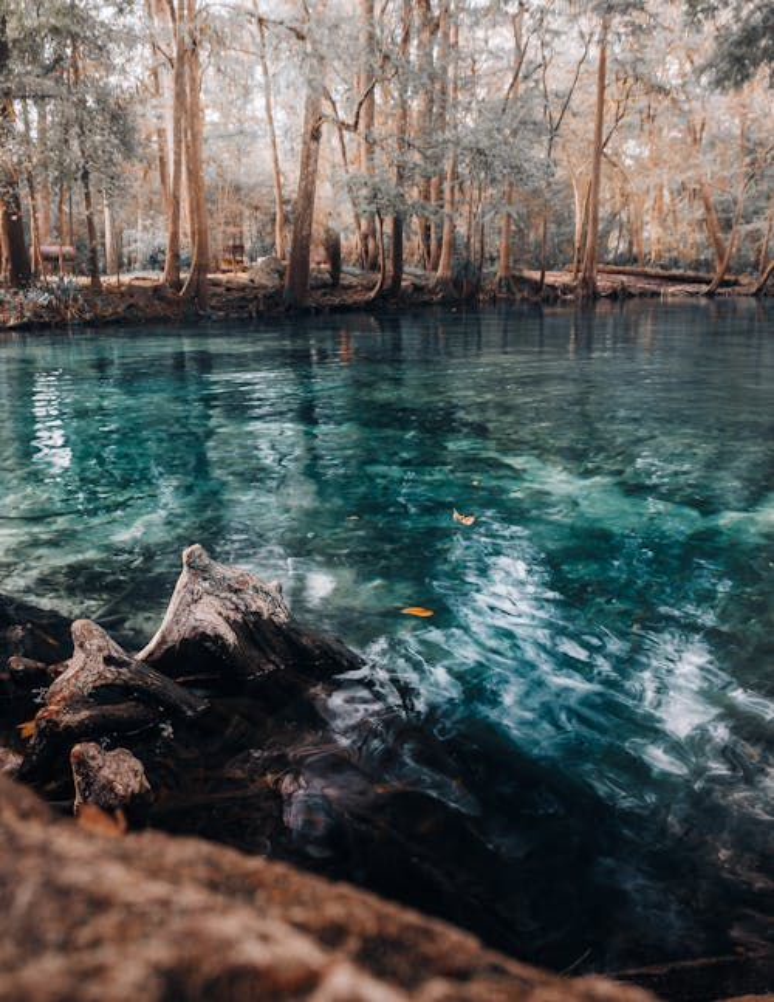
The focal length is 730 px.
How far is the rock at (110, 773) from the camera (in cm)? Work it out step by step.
Endpoints: (72, 779), (148, 779)
True span ≈ 27.3 cm
Span in the image = 148 - 72 = 76 px
Depth = focal length · true span / span in the image = 730 · 27.3 / 76 = 262.2 cm
